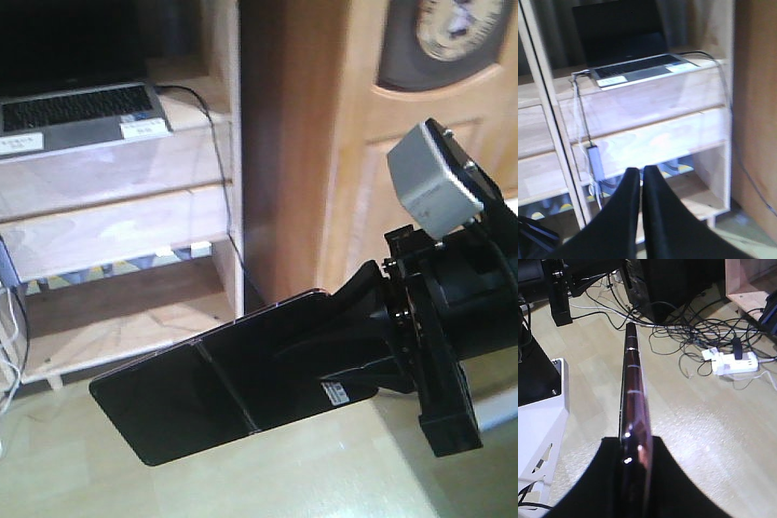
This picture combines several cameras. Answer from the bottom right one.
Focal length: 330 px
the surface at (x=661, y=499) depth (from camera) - 8 cm.
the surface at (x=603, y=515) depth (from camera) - 7 cm.
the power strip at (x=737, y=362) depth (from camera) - 141 cm.
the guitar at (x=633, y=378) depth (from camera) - 14 cm.
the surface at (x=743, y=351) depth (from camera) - 145 cm.
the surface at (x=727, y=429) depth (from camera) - 126 cm.
